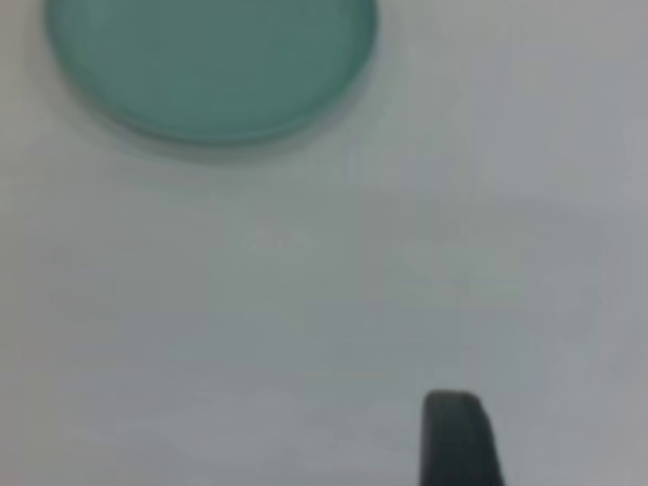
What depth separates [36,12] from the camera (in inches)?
21.79

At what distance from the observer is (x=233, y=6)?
22.21 inches

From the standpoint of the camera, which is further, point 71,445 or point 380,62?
point 380,62

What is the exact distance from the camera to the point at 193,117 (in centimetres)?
51.9

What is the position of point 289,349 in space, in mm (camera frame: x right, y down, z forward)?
(-18, 55, 457)

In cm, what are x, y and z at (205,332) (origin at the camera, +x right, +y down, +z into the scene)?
(-6.1, 4.6, 45.8)

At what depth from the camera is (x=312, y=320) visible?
0.466 meters

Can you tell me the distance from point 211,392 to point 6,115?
20.8 centimetres

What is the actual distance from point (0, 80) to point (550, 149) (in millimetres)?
326

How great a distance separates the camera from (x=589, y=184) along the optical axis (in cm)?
52.3

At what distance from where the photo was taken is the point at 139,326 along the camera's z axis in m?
0.456

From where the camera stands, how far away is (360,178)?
1.682 feet

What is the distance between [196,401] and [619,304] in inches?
9.02

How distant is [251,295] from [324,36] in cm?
18.3

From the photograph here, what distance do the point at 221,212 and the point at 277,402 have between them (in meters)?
0.114

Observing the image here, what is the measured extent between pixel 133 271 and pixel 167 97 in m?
0.114

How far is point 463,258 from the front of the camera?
0.492m

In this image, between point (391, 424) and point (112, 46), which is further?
point (112, 46)

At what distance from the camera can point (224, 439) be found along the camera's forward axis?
431 mm

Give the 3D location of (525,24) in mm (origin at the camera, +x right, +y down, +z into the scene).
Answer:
(129, -141, 582)
